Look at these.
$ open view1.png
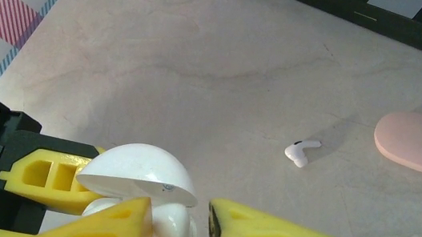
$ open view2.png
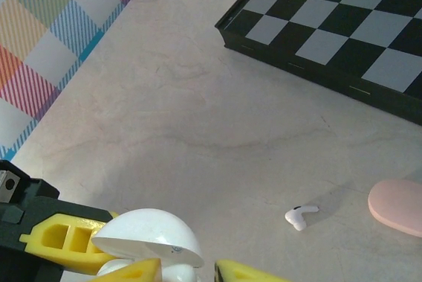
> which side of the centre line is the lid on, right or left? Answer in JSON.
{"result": "left"}
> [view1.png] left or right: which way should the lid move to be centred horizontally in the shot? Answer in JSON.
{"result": "right"}
